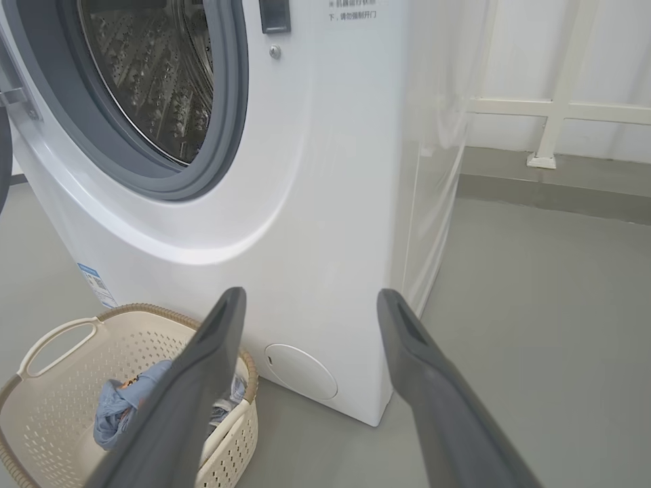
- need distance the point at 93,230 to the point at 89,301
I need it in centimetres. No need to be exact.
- 32cm
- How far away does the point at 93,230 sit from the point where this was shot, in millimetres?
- 479mm
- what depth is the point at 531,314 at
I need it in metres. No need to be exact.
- 0.62m
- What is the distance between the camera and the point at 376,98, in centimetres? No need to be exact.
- 22cm
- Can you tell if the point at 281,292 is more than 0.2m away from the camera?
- Yes
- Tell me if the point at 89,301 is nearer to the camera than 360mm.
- No
